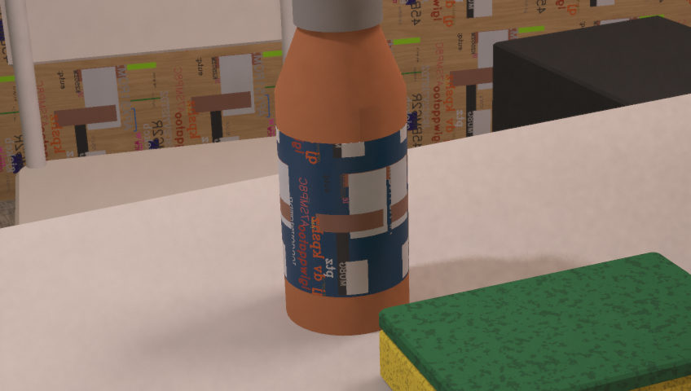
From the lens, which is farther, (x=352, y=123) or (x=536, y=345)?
(x=352, y=123)

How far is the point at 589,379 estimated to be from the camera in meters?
0.38

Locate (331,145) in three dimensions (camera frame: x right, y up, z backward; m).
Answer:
(-0.005, 0.016, -0.431)

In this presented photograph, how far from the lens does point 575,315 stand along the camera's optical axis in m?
0.41

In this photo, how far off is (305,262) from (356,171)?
0.131 ft

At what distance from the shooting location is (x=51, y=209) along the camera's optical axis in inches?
68.10

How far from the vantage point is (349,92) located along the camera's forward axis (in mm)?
426

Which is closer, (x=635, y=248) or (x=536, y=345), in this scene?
(x=536, y=345)

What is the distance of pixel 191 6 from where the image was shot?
185.0 centimetres

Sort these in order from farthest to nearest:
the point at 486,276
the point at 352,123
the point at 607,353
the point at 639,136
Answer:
the point at 639,136 > the point at 486,276 > the point at 352,123 > the point at 607,353

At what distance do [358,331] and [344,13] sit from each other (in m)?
0.11

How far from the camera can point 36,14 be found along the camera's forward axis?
1805 mm

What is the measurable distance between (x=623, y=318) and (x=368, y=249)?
8.9cm

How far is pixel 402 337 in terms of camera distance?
0.41 meters

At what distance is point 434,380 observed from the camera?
38.4 centimetres

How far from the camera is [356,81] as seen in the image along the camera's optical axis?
427mm

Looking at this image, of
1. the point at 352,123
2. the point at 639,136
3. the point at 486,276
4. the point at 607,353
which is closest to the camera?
the point at 607,353

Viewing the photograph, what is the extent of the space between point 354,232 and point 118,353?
0.09 meters

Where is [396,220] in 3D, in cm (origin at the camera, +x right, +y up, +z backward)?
(1.7, -0.9, -45.1)

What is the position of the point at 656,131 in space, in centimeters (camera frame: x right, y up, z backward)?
(15.1, 3.1, -63.9)

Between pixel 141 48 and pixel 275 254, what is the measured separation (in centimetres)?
137.9

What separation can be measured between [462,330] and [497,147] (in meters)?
0.23
